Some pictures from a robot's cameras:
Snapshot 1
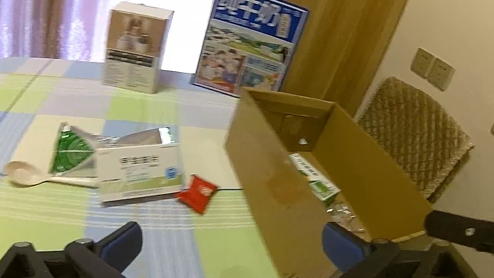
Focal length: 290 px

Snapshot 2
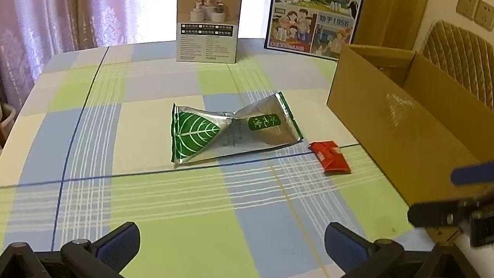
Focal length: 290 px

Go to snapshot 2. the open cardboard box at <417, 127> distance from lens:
0.31 m
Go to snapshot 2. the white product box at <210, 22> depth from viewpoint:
0.53 m
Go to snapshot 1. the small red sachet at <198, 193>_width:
0.04 m
